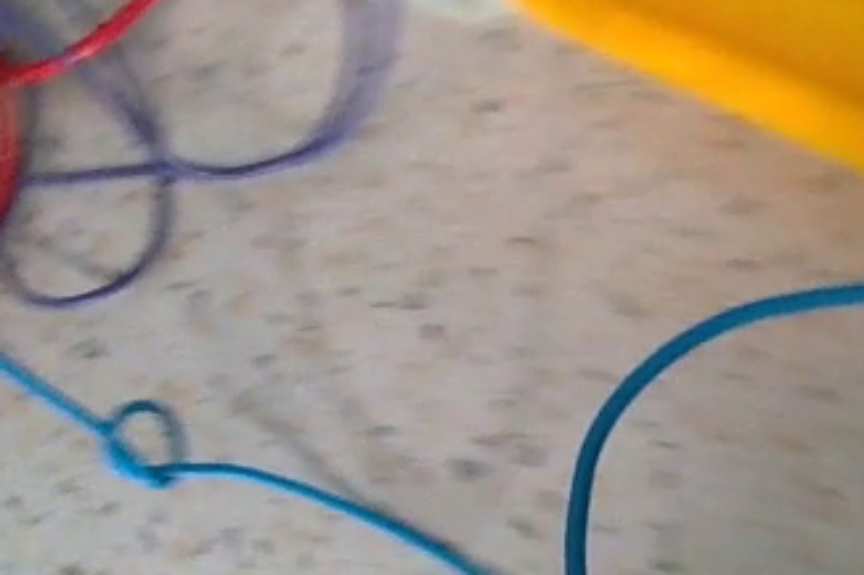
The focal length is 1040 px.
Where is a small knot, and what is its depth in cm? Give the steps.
Pixel: (152, 472)
Endpoints: (132, 477), (160, 402)
Size in pixels = sqrt((160 - 132)**2 + (477 - 402)**2) = 80 px
Real size ~ 1.3 cm
Depth = focal length * real size / size in pixels = 1040 * 1.3 / 80 = 16.9 cm
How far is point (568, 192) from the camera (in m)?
0.153
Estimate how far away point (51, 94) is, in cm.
18.3
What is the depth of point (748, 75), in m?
0.111
